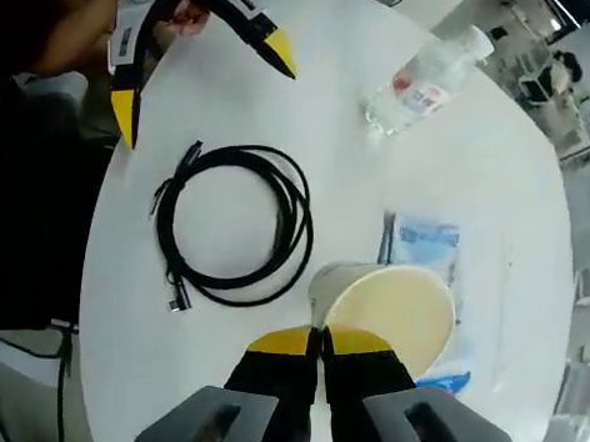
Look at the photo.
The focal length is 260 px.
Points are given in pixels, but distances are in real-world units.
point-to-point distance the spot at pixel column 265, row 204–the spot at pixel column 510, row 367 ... 53.9 centimetres
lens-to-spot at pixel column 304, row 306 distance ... 23.6 centimetres
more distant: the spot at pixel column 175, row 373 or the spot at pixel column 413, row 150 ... the spot at pixel column 413, row 150
